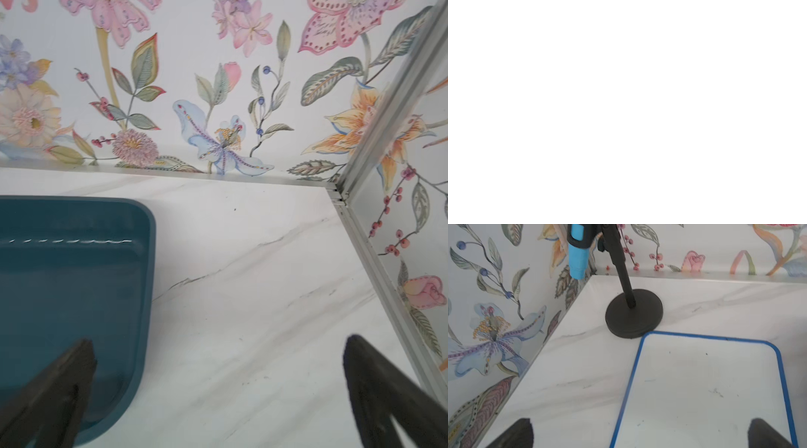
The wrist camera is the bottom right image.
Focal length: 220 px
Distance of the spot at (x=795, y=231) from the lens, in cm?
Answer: Roughly 35.1 centimetres.
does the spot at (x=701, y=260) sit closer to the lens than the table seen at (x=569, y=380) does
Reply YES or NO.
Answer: NO
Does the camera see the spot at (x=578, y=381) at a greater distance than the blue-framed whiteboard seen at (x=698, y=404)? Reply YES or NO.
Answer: YES
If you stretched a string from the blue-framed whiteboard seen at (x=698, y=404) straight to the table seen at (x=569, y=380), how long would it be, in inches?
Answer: Somewhere around 7.9 inches.
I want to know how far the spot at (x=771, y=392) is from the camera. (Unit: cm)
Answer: Estimated at 28.4 centimetres.
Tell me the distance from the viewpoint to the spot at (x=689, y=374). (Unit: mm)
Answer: Around 327 millimetres.
